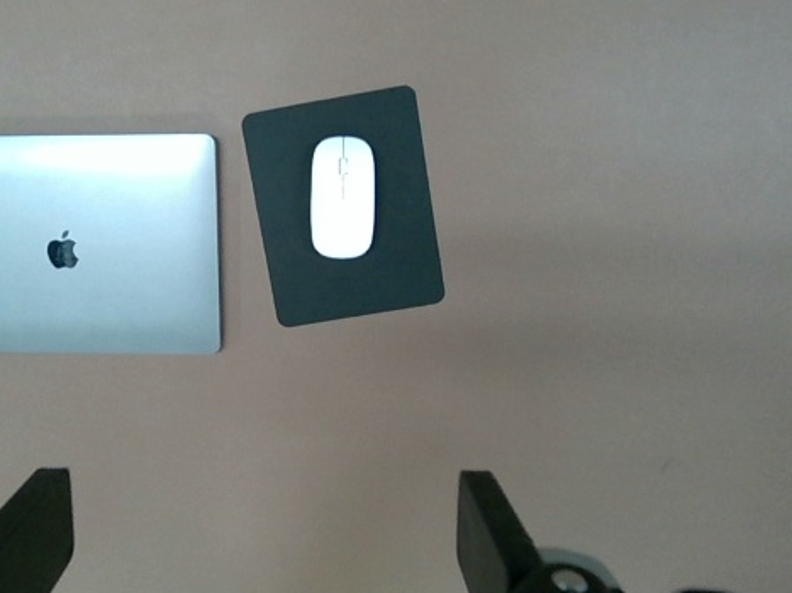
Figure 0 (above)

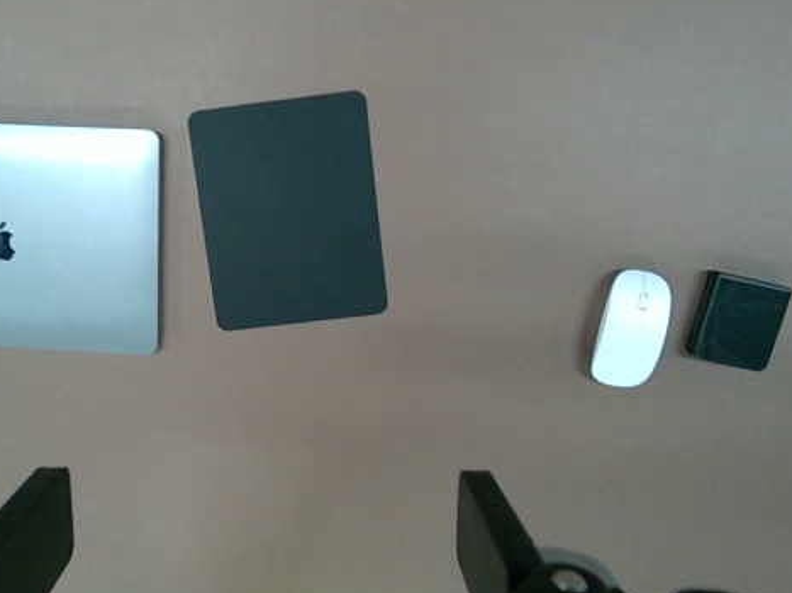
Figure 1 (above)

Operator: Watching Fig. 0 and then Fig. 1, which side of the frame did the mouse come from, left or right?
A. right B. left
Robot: B
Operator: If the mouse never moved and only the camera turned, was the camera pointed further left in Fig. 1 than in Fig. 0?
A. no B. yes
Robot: B
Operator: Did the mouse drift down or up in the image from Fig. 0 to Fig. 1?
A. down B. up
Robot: A
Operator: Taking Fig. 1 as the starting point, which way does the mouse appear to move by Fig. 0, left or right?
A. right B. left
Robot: B
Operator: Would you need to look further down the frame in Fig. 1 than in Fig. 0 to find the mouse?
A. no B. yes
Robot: B
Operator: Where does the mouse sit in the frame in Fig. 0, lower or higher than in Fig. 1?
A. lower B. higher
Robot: B
